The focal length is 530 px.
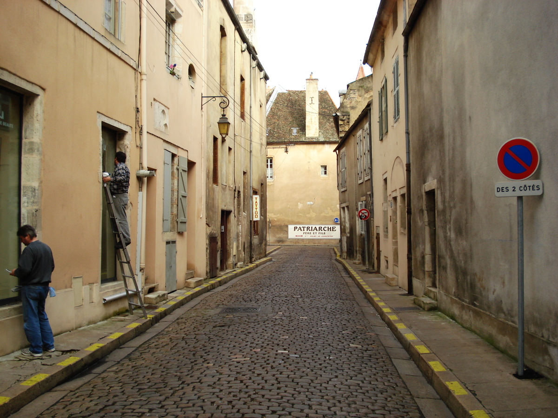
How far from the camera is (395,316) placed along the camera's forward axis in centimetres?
901

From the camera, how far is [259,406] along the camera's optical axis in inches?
180

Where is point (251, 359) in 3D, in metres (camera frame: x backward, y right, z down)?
(-6.20, -0.32, 1.75)

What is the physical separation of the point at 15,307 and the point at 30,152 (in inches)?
75.7

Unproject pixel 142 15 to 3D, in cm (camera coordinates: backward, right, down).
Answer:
(-1034, -266, -376)

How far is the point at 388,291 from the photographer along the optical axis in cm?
1251

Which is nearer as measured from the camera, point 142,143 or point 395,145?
point 142,143

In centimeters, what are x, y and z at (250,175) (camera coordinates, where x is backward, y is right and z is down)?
(-2300, -124, -144)

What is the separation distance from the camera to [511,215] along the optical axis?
5.99m

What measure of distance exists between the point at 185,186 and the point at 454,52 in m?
7.54

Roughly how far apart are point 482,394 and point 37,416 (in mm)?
3887

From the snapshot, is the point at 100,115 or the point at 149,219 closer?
the point at 100,115

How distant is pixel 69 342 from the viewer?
6859 mm

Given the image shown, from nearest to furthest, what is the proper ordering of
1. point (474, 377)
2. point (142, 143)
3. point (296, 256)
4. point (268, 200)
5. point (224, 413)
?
point (224, 413) → point (474, 377) → point (142, 143) → point (296, 256) → point (268, 200)

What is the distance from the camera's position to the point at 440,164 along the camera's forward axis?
29.9 ft

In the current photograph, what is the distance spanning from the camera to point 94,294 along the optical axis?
8.23 m

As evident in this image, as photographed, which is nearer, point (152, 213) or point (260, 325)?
point (260, 325)

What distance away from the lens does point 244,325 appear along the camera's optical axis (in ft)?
27.4

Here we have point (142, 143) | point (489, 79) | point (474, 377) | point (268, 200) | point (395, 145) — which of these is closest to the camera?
point (474, 377)

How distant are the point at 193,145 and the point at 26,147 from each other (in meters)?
7.73

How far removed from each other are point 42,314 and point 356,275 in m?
12.1

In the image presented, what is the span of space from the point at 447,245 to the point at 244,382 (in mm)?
4883

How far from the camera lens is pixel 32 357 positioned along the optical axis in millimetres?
5957
